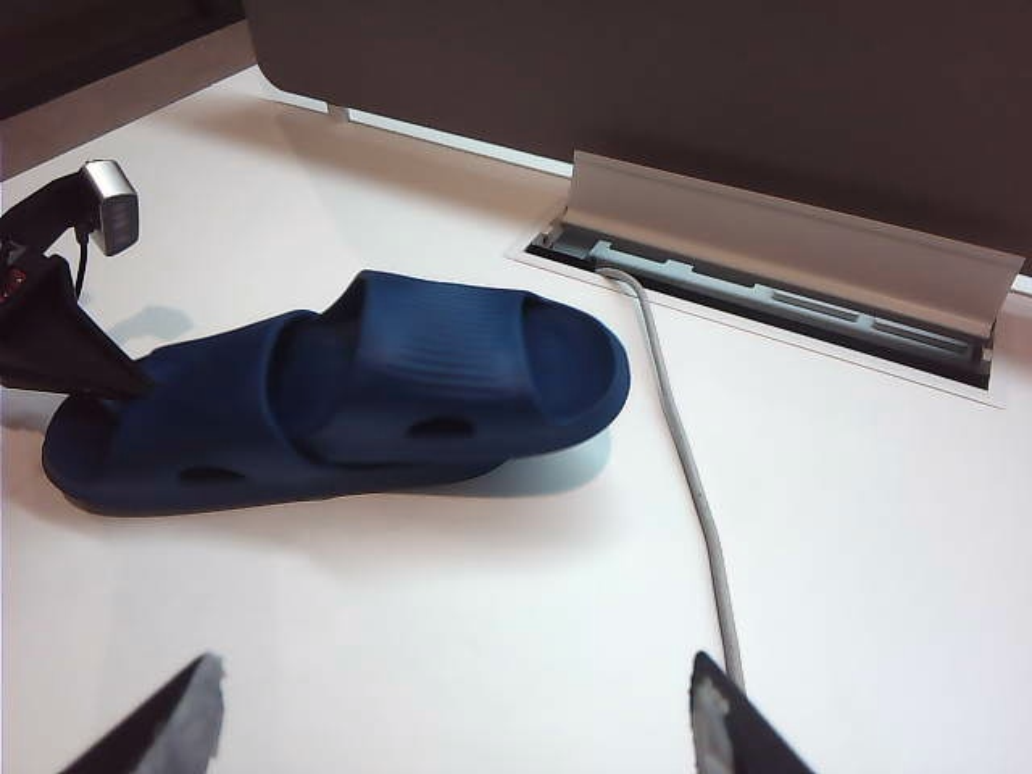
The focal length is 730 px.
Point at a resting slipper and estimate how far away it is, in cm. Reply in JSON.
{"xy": [421, 382], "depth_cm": 38.1}
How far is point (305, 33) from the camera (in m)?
0.76
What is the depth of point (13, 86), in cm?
265.6
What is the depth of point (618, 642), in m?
0.38
